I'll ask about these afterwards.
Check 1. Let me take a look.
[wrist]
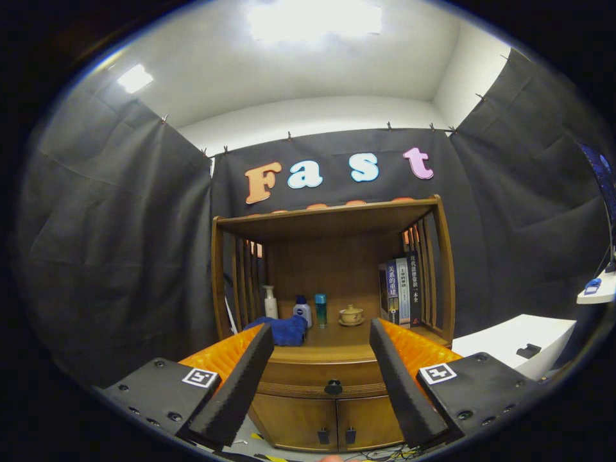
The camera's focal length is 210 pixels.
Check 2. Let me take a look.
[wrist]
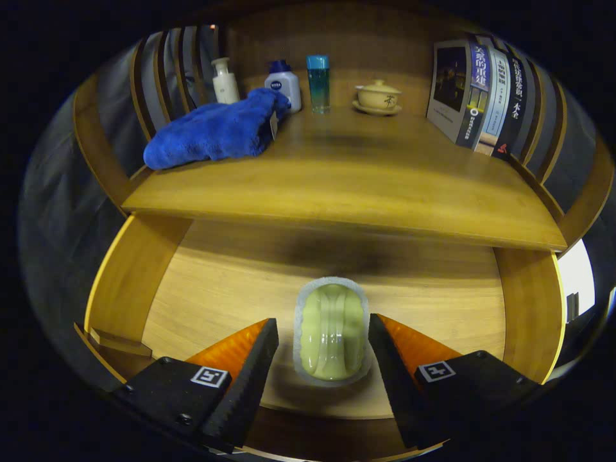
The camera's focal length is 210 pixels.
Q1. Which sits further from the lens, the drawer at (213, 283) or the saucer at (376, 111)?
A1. Looks like the saucer.

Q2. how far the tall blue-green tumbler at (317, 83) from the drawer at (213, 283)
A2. I get 0.404 m.

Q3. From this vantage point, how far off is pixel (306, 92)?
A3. Approximately 0.348 m.

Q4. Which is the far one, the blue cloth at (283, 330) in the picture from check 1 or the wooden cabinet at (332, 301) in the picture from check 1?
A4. the wooden cabinet

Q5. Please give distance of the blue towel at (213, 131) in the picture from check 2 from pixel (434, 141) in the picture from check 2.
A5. Straight line: 0.287 m.

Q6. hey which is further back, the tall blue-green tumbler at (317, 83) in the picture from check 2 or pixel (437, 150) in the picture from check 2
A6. The farther one is the tall blue-green tumbler at (317, 83) in the picture from check 2.

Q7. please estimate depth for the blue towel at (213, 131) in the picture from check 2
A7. 0.188 m, roughly.

